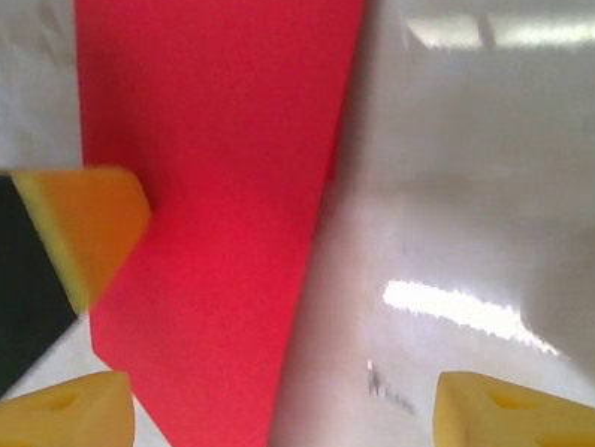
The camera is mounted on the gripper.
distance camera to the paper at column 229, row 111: 13.2cm
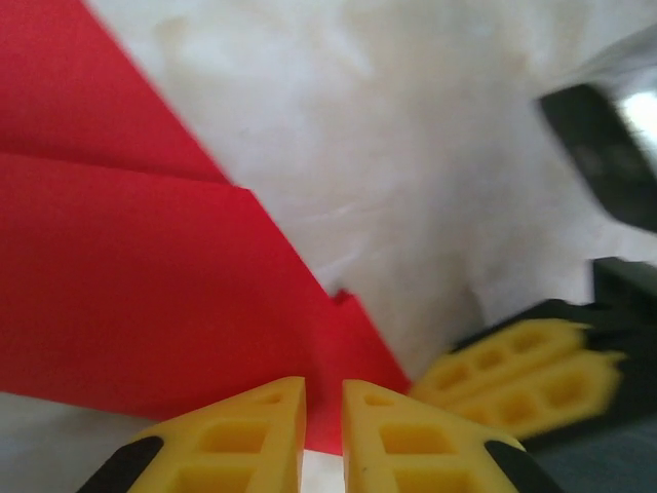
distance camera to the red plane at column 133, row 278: 7.6cm
